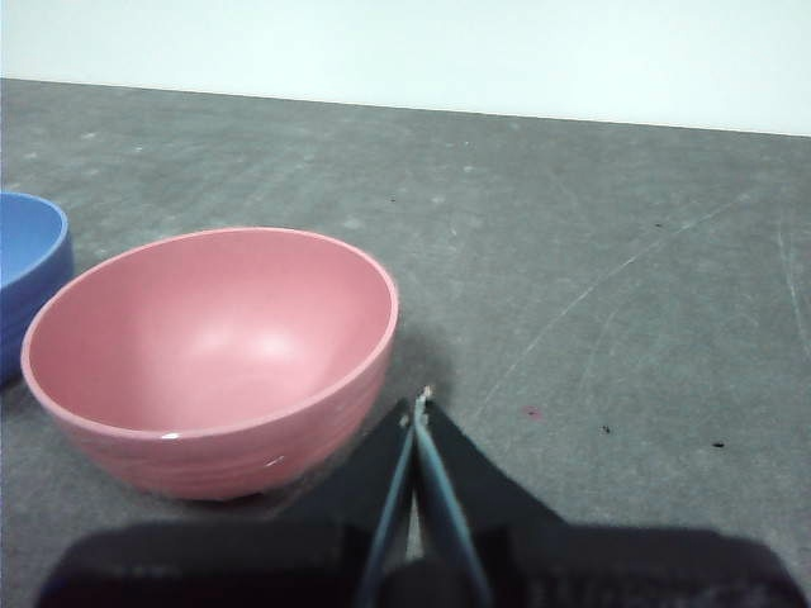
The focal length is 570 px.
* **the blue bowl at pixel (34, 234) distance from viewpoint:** 339 mm
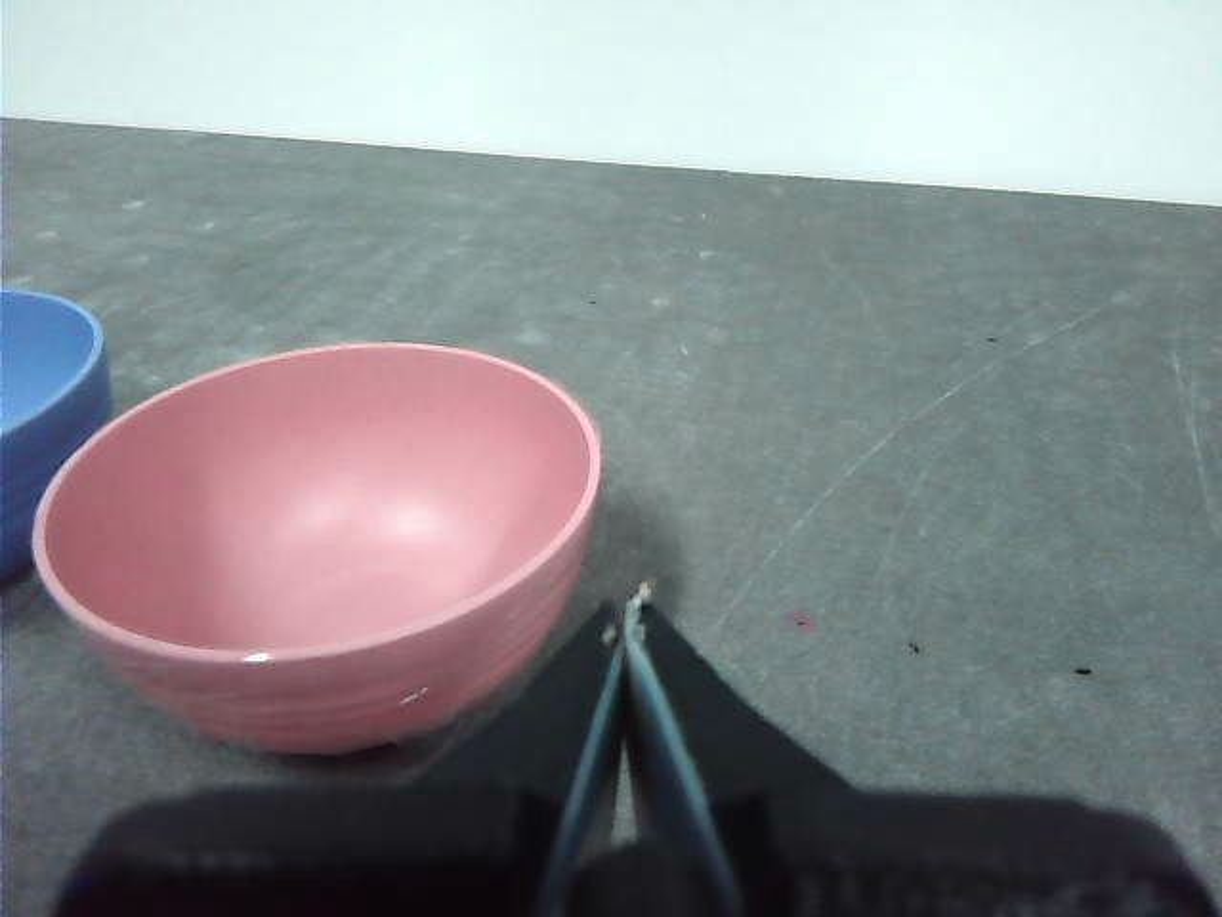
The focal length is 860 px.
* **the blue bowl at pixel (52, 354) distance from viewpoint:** 339 mm
